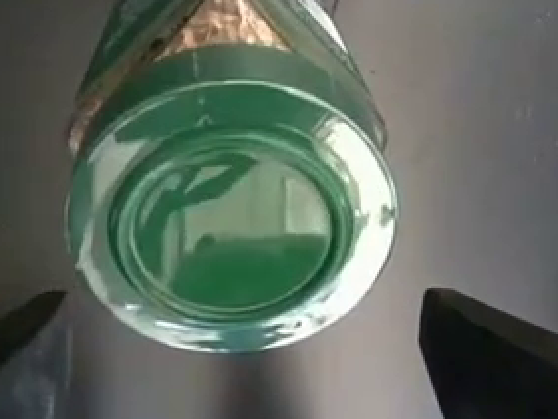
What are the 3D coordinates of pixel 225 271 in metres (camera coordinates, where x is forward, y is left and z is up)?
(0.090, 0.008, -0.009)

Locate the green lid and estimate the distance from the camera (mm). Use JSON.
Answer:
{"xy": [229, 221], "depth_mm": 87}

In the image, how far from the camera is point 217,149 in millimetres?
83

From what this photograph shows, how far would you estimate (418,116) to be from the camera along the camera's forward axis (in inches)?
7.80

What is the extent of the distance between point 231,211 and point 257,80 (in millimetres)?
18

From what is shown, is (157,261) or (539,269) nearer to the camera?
(157,261)

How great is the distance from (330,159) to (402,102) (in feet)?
0.380

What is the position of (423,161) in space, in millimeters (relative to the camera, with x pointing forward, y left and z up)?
(208, -44, 15)

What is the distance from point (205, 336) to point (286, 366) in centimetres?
16.9

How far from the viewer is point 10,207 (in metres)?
0.203

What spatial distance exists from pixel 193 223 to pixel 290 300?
0.72 inches

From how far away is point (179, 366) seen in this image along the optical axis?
253 mm

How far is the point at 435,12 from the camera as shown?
0.592 feet

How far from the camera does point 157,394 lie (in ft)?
0.857

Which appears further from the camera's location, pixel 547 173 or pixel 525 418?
pixel 547 173

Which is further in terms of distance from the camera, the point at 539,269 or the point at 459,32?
the point at 539,269

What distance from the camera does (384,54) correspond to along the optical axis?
18.6 centimetres

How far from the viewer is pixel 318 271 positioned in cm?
9.2
